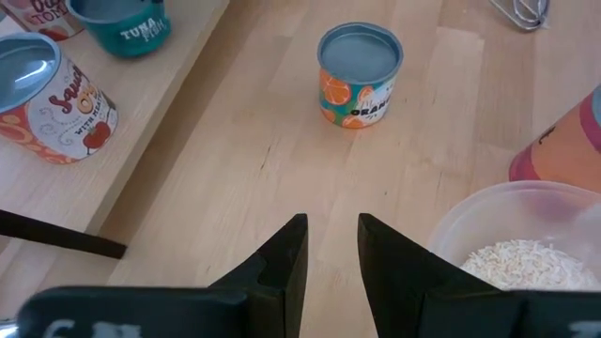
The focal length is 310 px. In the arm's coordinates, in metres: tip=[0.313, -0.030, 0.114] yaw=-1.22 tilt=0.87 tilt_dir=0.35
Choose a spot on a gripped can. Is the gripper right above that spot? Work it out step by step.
Gripped can: pixel (42, 15)
Going straight down, the gripper lands at: (319, 283)
Error right in the picture ≈ -0.221 m
Error up in the picture ≈ 0.195 m
Picture right, in the arm's axes = (cos(yaw), sin(yaw)) = (cos(-1.22), sin(-1.22)) = (0.344, -0.939)
Picture up, in the arm's axes = (-sin(yaw), cos(yaw)) = (0.939, 0.344)
Move = error right * picture right + error up * picture up = -0.221 * (0.344, -0.939) + 0.195 * (0.939, 0.344) = (0.107, 0.275) m
Goal = tip + move = (0.313, -0.030) + (0.107, 0.275) = (0.420, 0.245) m
Distance to move = sqrt(0.107^2 + 0.275^2) = 0.295 m
Lined up (within 0.02 m)? 0.295 >= 0.02, so no
